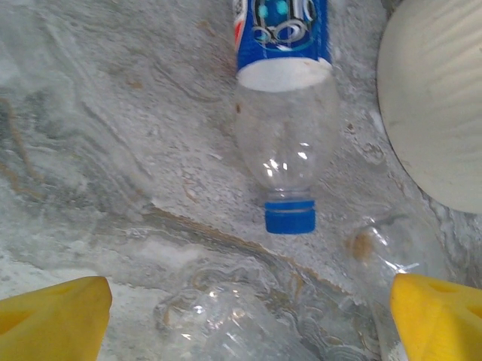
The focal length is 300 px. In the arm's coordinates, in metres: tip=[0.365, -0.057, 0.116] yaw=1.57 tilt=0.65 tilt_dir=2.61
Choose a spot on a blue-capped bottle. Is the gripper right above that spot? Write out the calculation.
Blue-capped bottle: at (285, 128)
Where the gripper would land: (192, 252)
Gap right in the image ≈ 0.042 m
Gap up in the image ≈ 0.071 m
Image right, in the arm's axes = (cos(yaw), sin(yaw)) = (cos(1.57), sin(1.57)) = (0.001, 1.000)
Image up, in the arm's axes = (-sin(yaw), cos(yaw)) = (-1.000, 0.001)
Move = gap right · image right + gap up · image up = 0.042 · (0.001, 1.000) + 0.071 · (-1.000, 0.001) = (-0.071, 0.042) m
Target = tip + move = (0.365, -0.057) + (-0.071, 0.042) = (0.294, -0.015) m
Distance to move = √((-0.071)² + 0.042²) = 0.082 m
Lined up (within 0.02 m)? 0.082 ≥ 0.02, so no
